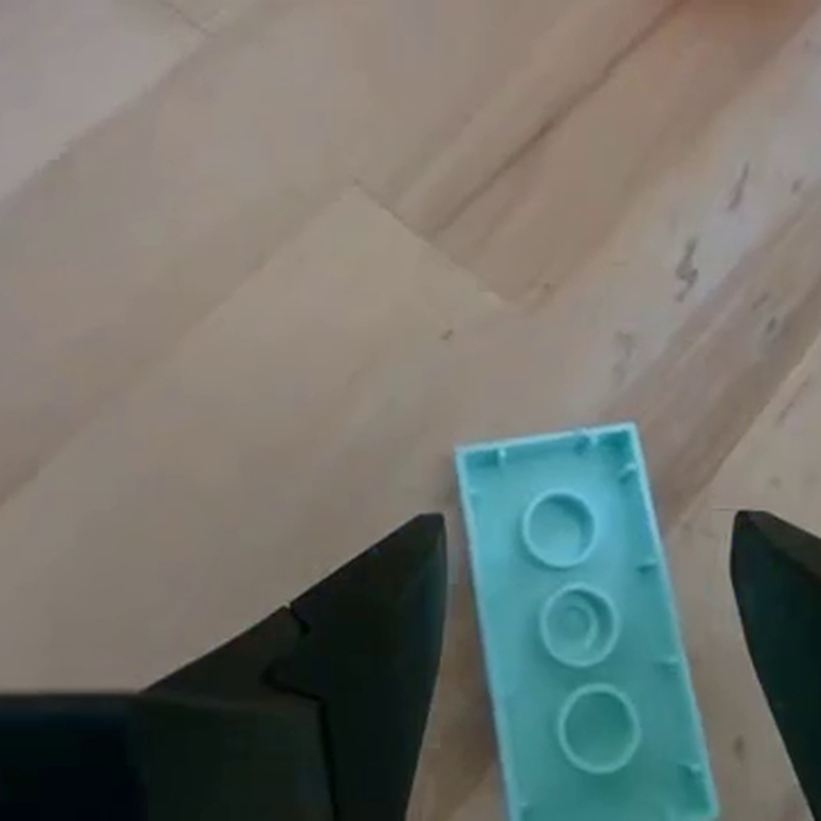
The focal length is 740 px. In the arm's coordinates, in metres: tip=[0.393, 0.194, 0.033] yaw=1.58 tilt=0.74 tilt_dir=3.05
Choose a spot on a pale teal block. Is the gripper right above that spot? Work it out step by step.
Pale teal block: at (578, 644)
Going straight down, the gripper lands at: (572, 558)
Error right in the image ≈ 0.001 m
Error up in the image ≈ -0.014 m
Image right, in the arm's axes = (cos(yaw), sin(yaw)) = (cos(1.58), sin(1.58)) = (-0.009, 1.000)
Image up, in the arm's axes = (-sin(yaw), cos(yaw)) = (-1.000, -0.009)
Move = error right × image right + error up × image up = 0.001 × (-0.009, 1.000) + (-0.014) × (-1.000, -0.009) = (0.014, 0.001) m
Target = tip + move = (0.393, 0.194) + (0.014, 0.001) = (0.407, 0.195) m
Distance to move = √(0.014² + 0.001²) = 0.014 m
Lined up (within 0.02 m)? 0.014 < 0.02, so yes
